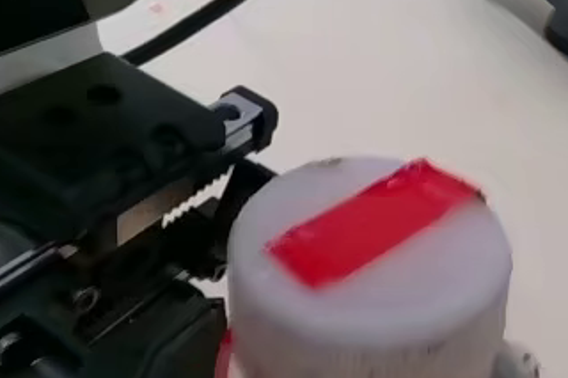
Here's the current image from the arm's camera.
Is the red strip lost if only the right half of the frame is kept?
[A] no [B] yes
A
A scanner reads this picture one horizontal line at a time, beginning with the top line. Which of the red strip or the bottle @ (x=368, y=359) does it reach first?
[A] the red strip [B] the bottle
A
